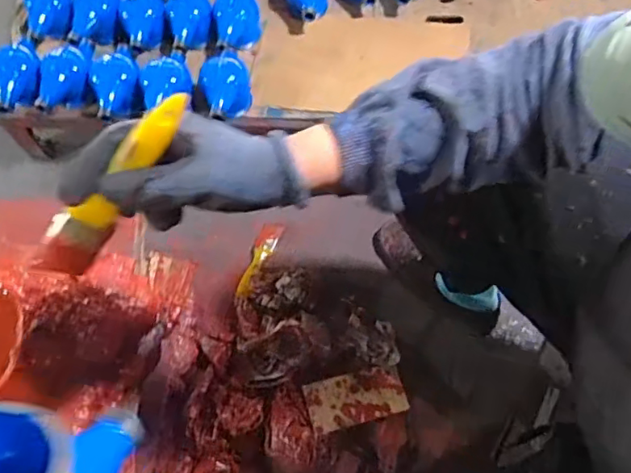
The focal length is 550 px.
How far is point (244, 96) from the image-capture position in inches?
38.28

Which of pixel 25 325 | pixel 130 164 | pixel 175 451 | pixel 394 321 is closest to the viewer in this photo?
pixel 130 164

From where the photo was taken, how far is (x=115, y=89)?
3.197 ft

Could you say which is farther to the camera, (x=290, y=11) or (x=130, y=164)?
(x=290, y=11)

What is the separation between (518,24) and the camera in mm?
1107

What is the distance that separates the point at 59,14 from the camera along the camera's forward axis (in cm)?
109.7

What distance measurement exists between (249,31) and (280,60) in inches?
3.59

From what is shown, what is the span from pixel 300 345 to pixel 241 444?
0.582ft

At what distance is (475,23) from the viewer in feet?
3.66

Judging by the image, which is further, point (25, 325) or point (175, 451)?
point (175, 451)

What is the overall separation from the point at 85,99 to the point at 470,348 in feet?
2.68

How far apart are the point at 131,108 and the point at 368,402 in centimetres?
65.1

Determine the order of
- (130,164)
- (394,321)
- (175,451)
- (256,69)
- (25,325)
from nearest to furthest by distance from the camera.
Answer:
(130,164), (25,325), (175,451), (394,321), (256,69)

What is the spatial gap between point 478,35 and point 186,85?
0.60 meters

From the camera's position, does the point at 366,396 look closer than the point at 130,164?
No

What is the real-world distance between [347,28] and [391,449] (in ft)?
2.64

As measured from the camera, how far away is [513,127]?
1.286ft

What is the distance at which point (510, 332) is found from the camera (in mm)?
918

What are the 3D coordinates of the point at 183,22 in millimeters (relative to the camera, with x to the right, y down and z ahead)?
(-262, -425, 1084)

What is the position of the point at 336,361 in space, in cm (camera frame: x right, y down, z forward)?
(3.4, 19.8, 86.8)

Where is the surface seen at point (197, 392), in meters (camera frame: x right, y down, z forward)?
(-0.184, 0.243, 0.851)

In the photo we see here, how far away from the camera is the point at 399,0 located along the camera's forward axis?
1.11m

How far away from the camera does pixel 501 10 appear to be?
3.668ft
